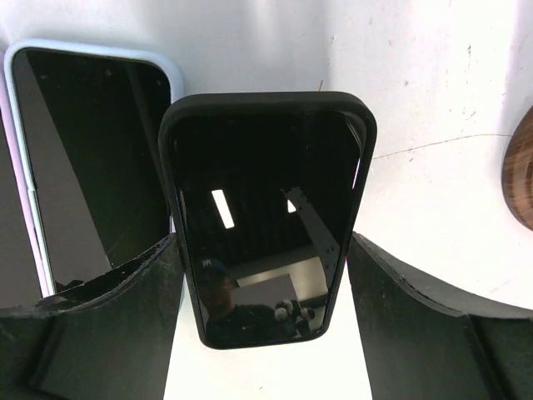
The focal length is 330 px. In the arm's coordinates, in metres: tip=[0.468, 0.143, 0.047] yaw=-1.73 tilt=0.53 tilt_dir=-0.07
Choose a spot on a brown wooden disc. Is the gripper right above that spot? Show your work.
Brown wooden disc: pixel (520, 179)
Spot straight below the gripper: (267, 239)
Offset right in the picture ≈ 0.124 m
Offset up in the picture ≈ 0.023 m
Picture right, in the arm's axes = (cos(yaw), sin(yaw)) = (cos(-1.73), sin(-1.73)) = (-0.159, -0.987)
Picture up, in the arm's axes = (-sin(yaw), cos(yaw)) = (0.987, -0.159)
Move = offset right · picture right + offset up · picture up = 0.124 · (-0.159, -0.987) + 0.023 · (0.987, -0.159) = (0.003, -0.126) m
Goal = tip + move = (0.468, 0.143) + (0.003, -0.126) = (0.471, 0.017) m
Length of the move = √(0.003² + (-0.126)²) = 0.126 m
Lined up (within 0.02 m)? 0.126 ≥ 0.02, so no
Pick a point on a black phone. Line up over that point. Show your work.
Black phone: pixel (266, 208)
Spot straight below the gripper: (267, 239)
Offset right in the picture ≈ 0.001 m
Offset up in the picture ≈ 0.019 m
Picture right, in the arm's axes = (cos(yaw), sin(yaw)) = (cos(-1.73), sin(-1.73)) = (-0.159, -0.987)
Picture up, in the arm's axes = (-sin(yaw), cos(yaw)) = (0.987, -0.159)
Move = offset right · picture right + offset up · picture up = 0.001 · (-0.159, -0.987) + 0.019 · (0.987, -0.159) = (0.019, -0.004) m
Goal = tip + move = (0.468, 0.143) + (0.019, -0.004) = (0.487, 0.139) m
Length of the move = √(0.019² + (-0.004)²) = 0.019 m
Already lined up (within 0.02 m)? 0.019 < 0.02, so yes
